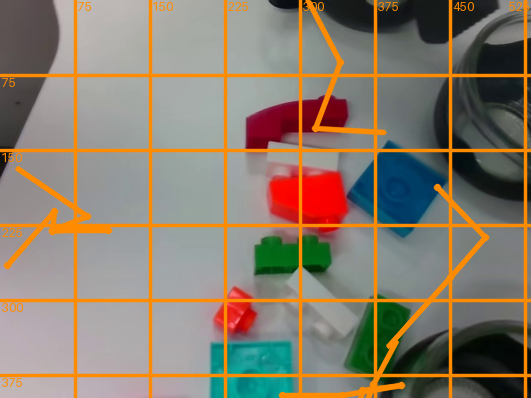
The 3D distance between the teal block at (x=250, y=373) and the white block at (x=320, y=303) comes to 1.5 inches.
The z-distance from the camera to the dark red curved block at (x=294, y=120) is 9.0 inches.
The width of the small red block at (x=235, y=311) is 0.6 inches.
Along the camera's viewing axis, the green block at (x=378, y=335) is 7.9 inches out.
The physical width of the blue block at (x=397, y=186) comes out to 1.2 inches.
